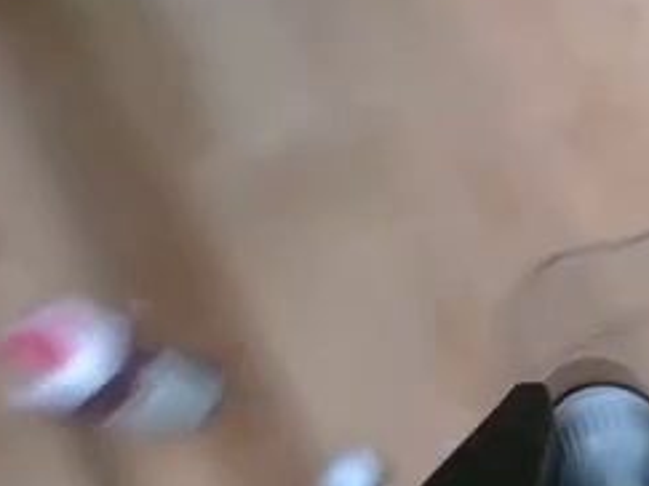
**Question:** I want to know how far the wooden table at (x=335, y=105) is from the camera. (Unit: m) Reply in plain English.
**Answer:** Measured from the camera, the wooden table at (x=335, y=105) is 0.389 metres away.

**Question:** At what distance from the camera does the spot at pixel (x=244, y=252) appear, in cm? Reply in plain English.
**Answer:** Along the camera's viewing axis, the spot at pixel (x=244, y=252) is 37.6 centimetres out.

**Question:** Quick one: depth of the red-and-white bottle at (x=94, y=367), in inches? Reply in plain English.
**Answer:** The z-distance from the camera to the red-and-white bottle at (x=94, y=367) is 10.9 inches.

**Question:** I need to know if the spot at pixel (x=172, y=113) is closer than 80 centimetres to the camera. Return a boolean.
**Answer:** true

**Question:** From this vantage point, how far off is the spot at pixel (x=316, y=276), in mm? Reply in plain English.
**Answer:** The spot at pixel (x=316, y=276) has a depth from the camera of 367 millimetres.

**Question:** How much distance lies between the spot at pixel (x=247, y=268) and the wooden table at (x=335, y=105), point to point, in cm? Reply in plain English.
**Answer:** The spot at pixel (x=247, y=268) and the wooden table at (x=335, y=105) are 8.1 centimetres apart.

